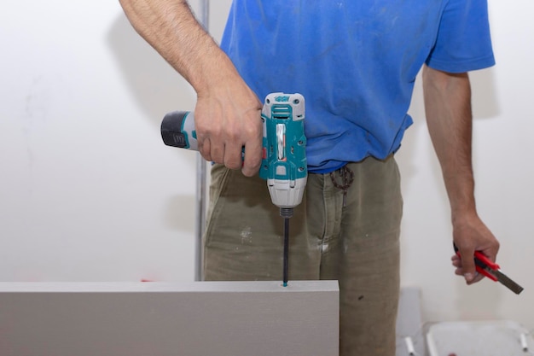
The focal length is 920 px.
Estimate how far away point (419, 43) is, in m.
1.452
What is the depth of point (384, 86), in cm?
147.4
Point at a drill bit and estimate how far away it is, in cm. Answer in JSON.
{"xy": [286, 250], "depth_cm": 128.7}
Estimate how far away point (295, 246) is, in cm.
149.1
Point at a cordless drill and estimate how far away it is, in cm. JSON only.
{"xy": [274, 151], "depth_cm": 125.6}
